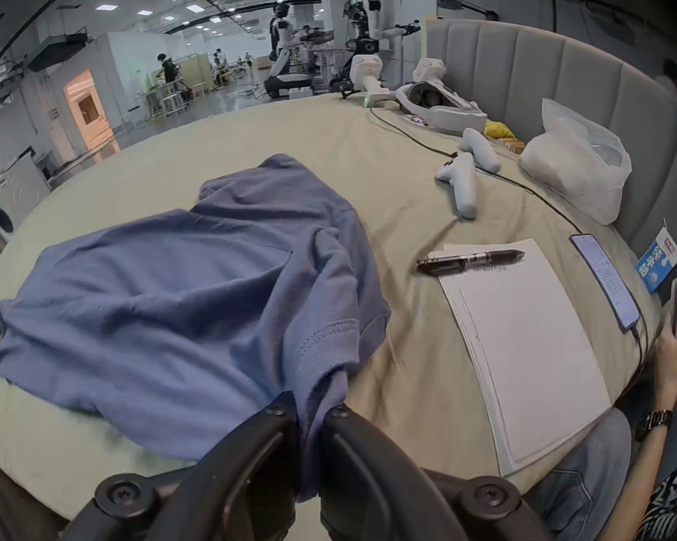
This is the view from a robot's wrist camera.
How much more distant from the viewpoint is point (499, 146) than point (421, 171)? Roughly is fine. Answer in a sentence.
Point (499, 146) sits 115 mm further back.
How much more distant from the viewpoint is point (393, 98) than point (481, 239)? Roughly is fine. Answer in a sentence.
Point (393, 98) sits 389 mm further back.
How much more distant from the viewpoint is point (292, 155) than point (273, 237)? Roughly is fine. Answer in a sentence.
Point (292, 155) sits 181 mm further back.
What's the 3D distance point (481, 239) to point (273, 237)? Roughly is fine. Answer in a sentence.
It's about 232 mm.
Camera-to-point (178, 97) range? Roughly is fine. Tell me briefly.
Roughly 3717 mm from the viewpoint.
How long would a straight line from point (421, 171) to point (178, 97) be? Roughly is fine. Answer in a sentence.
I'd say 5942 mm.
